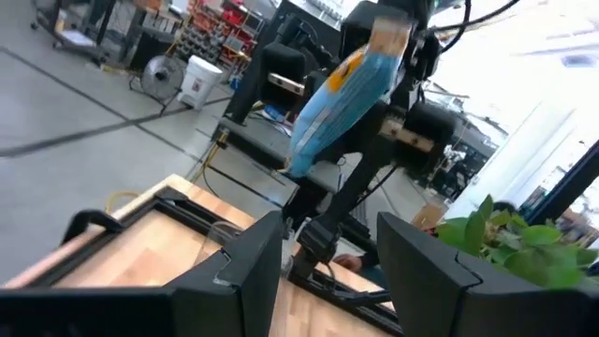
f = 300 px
**Can you tell if the point at 215,74 is more than 500 cm away from the camera? Answer yes or no.**
no

**Can you tell if the point at 242,167 is more than 800 cm away from the camera? Answer yes or no.**
no

**Can you tell if the point at 115,168 is more than 170 cm away from the camera? Answer yes or no.**
yes

**Can you tell if the point at 248,193 is more than 680 cm away from the camera? Answer yes or no.**
no

**Can you tell if the point at 533,179 is more than 140 cm away from the camera? Answer yes or no.**
yes

**Can you tell if the point at 488,128 is more than 200 cm away from the camera? Answer yes or no.**
yes

**Depth estimate for the point at 39,194, please. (in cm) Number only.**
163

